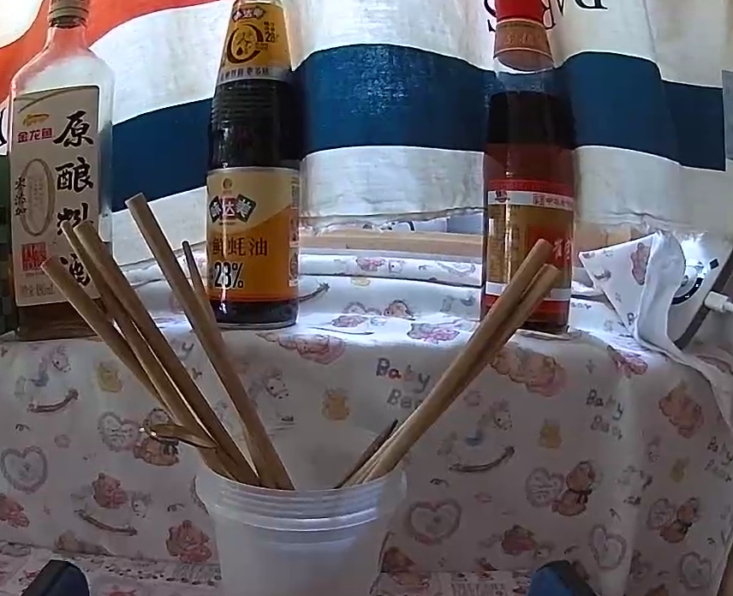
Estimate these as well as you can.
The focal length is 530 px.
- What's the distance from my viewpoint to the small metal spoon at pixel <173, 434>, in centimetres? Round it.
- 21cm
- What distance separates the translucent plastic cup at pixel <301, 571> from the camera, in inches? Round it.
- 8in
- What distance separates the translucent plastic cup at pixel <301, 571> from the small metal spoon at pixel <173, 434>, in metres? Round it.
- 0.08m
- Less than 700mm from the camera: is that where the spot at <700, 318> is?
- yes
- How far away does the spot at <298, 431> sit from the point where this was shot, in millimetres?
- 286mm
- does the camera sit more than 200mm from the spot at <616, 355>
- yes
